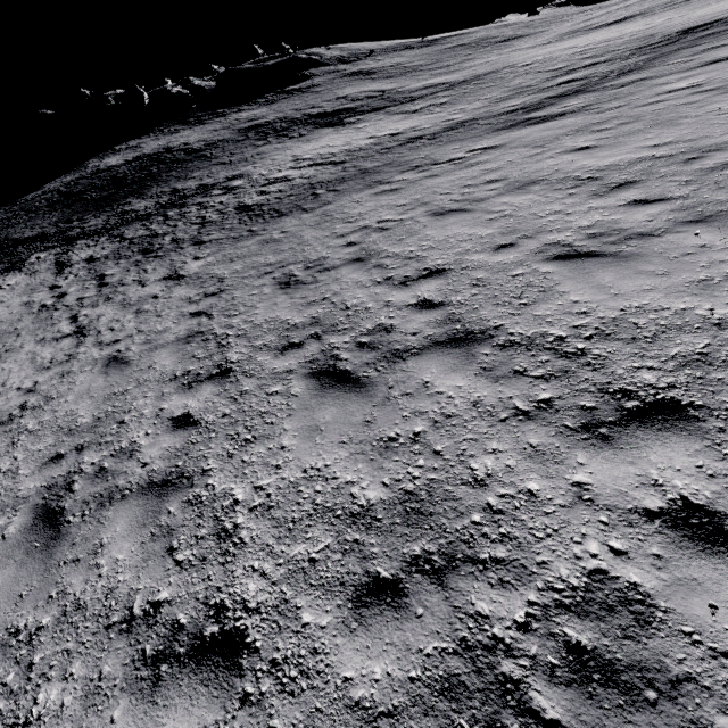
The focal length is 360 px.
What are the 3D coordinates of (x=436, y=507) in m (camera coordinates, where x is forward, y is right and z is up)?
(3.16, 0.63, -1.25)

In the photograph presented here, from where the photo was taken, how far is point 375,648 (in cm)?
252

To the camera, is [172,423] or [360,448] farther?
[172,423]

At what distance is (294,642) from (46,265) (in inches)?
967

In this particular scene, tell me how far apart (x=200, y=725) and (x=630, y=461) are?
3720mm

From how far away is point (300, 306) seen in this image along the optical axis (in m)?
7.22

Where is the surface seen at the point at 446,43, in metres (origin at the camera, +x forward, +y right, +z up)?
(54.25, 12.29, 47.72)

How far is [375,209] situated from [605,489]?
9.79m

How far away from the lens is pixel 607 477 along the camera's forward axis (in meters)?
2.90

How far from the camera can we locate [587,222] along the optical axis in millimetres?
6211

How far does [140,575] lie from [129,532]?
659mm

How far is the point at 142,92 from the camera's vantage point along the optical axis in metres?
50.6

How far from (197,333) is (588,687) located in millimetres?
7925

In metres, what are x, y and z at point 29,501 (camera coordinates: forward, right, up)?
(5.12, -4.72, -1.93)

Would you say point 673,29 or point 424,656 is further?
point 673,29

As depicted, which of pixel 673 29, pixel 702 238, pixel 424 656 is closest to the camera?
pixel 424 656

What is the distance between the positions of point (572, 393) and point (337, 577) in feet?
9.16

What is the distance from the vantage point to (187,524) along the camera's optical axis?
3.89 meters

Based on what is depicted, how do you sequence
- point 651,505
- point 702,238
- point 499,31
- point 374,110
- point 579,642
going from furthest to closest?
1. point 499,31
2. point 374,110
3. point 702,238
4. point 651,505
5. point 579,642

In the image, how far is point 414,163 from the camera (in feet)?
46.2

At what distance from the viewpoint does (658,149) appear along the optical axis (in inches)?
305

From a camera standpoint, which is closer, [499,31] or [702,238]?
[702,238]

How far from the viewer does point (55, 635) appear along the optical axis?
3.39m
